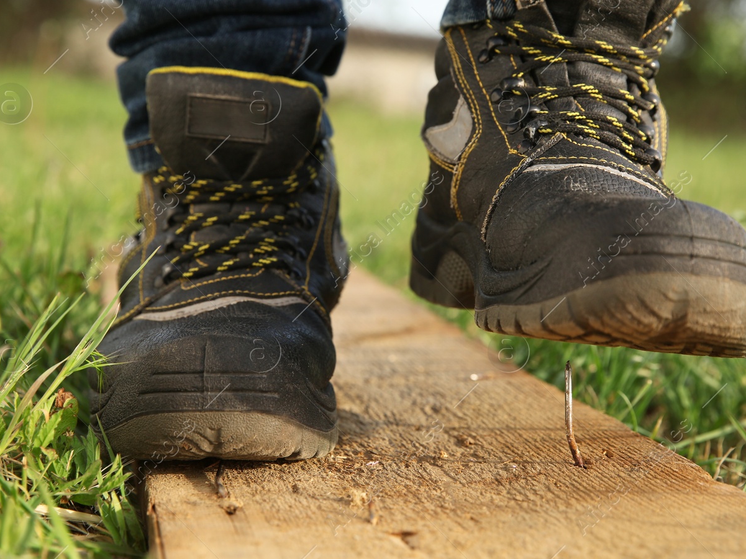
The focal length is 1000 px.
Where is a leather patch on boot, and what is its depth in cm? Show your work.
Position in the image: (227, 118)
Opposite edges: (187, 113), (266, 125)
Size in the image = sqrt((266 - 187)^2 + (125 - 113)^2) = 80 px
True size ≈ 4.2 cm
Distance = focal length * true size / size in the image = 1000 * 4.2 / 80 = 52.5 cm
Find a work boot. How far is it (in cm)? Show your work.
Position in the image: (227, 278)
Opposite edges: (209, 454), (250, 72)
Size in the image = sqrt((250 - 209)^2 + (454 - 72)^2) = 384 px
True size ≈ 19.4 cm
Distance = focal length * true size / size in the image = 1000 * 19.4 / 384 = 50.5 cm
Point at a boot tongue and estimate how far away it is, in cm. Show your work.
Position in the image: (231, 122)
Opposite edges: (148, 110), (319, 130)
Size in the image = sqrt((319 - 148)^2 + (130 - 110)^2) = 172 px
True size ≈ 9.0 cm
Distance = focal length * true size / size in the image = 1000 * 9.0 / 172 = 52.3 cm
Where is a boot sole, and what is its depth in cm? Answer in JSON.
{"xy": [615, 309], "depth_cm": 39.1}
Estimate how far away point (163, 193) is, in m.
0.542
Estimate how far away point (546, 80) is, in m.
0.485
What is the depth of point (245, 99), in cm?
52.0
